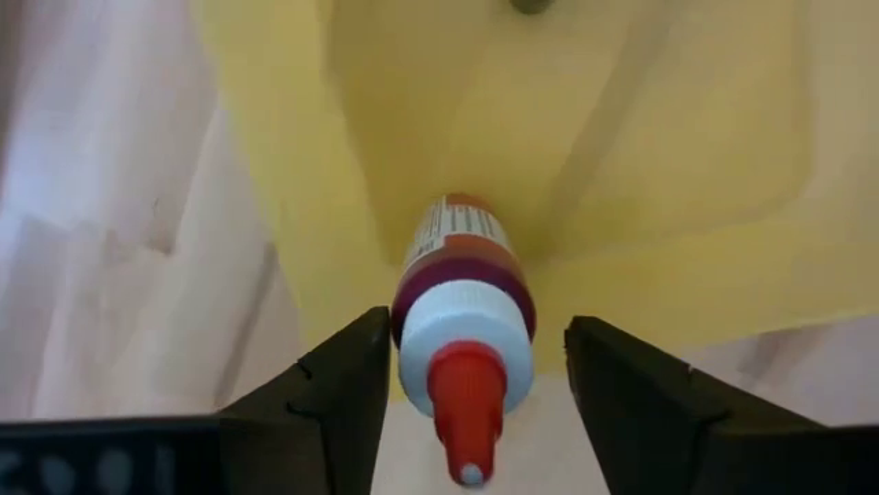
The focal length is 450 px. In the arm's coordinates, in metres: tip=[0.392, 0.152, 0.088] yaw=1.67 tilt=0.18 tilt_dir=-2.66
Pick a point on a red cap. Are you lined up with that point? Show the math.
Red cap: at (469, 391)
Going straight down, the gripper lands at: (484, 329)
Offset right in the picture ≈ -0.004 m
Offset up in the picture ≈ 0.003 m
Picture right, in the arm's axes = (cos(yaw), sin(yaw)) = (cos(1.67), sin(1.67)) = (-0.099, 0.995)
Picture up, in the arm's axes = (-sin(yaw), cos(yaw)) = (-0.995, -0.099)
Move = offset right · picture right + offset up · picture up = -0.004 · (-0.099, 0.995) + 0.003 · (-0.995, -0.099) = (-0.003, -0.004) m
New position = tip + move = (0.392, 0.152) + (-0.003, -0.004) = (0.389, 0.148) m
Length of the move = √((-0.003)² + (-0.004)²) = 0.005 m
Lined up (within 0.02 m)? 0.005 < 0.02, so yes
